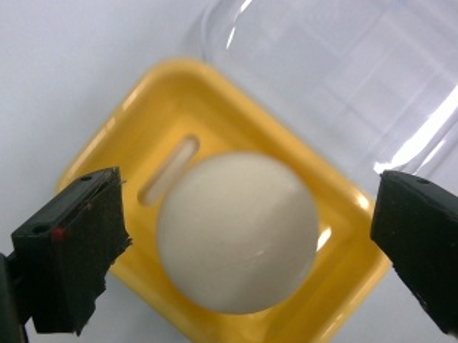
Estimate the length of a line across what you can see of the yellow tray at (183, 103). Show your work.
Real span ≈ 12.8 cm
Edge pixels: (106, 121), (342, 321)
Span in pixels = √((342 - 106)² + (321 - 121)²) = 309 px
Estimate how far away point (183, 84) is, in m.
0.138
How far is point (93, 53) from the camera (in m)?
0.168
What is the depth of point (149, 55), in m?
0.167
